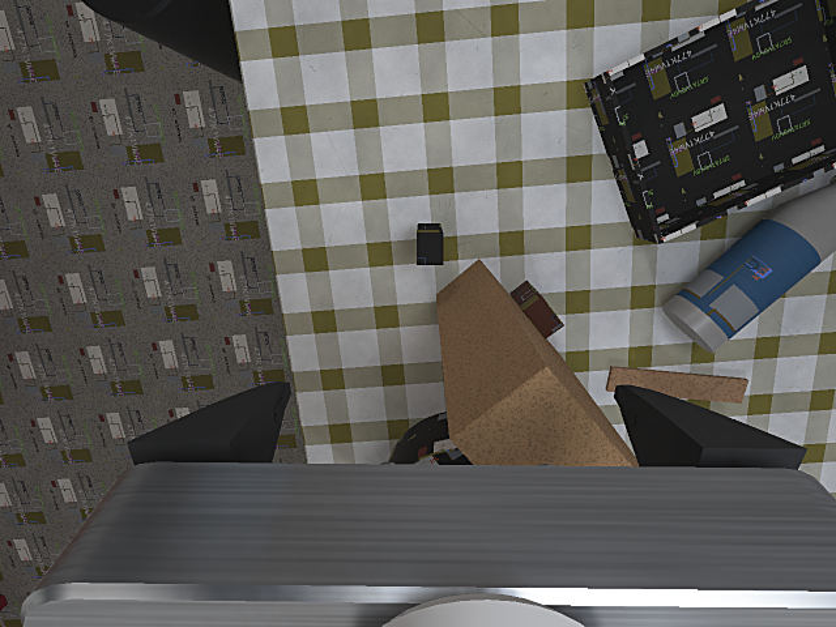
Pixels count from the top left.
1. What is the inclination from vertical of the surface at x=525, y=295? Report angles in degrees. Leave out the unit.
0
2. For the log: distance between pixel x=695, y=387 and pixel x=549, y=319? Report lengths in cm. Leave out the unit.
18.0
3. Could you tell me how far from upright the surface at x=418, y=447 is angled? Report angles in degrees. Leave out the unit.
7
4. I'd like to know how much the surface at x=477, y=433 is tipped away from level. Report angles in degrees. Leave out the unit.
0
